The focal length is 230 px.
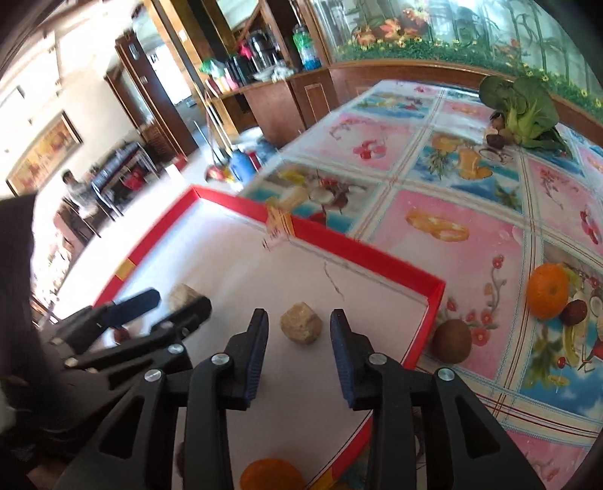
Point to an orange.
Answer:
[269,475]

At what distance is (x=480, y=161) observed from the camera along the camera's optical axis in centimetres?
17.6

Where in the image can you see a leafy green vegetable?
[526, 109]

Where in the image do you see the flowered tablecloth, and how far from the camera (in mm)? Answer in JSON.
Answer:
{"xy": [471, 211], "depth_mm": 147}

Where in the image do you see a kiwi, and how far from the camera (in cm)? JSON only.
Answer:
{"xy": [451, 340], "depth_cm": 8.8}

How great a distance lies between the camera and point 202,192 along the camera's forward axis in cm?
22.4

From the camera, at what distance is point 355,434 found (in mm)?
87

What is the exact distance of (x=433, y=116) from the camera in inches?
10.00

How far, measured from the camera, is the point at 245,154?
1432 millimetres

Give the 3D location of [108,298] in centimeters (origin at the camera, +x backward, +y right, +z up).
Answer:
(-18.4, -20.4, -4.7)

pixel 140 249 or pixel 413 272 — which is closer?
pixel 413 272

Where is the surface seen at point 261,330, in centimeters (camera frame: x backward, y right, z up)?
(-9.9, -1.7, -3.4)

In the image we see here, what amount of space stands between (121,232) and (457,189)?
311.3 cm

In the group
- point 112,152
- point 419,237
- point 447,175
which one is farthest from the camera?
point 112,152

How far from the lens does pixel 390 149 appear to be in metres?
0.226

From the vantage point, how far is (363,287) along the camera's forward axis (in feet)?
0.452

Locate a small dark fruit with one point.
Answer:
(573, 312)

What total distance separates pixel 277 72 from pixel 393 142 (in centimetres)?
117.3

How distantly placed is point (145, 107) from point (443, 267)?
13.986 ft

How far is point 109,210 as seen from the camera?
99.18 inches

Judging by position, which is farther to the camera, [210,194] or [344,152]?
[344,152]

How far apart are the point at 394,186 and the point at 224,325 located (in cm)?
17.9
